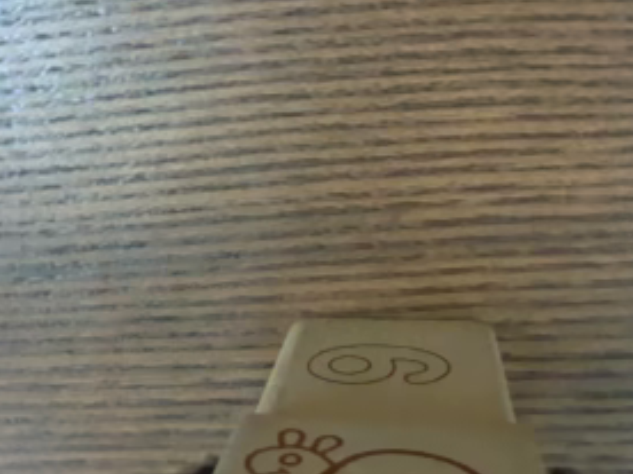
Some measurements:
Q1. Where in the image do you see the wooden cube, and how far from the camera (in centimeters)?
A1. column 393, row 369, 9.2 centimeters

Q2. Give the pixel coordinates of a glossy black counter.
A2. No glossy black counter in this image

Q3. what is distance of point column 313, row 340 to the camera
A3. 10.2 centimeters

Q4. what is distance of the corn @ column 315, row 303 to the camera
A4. Can't see any corn

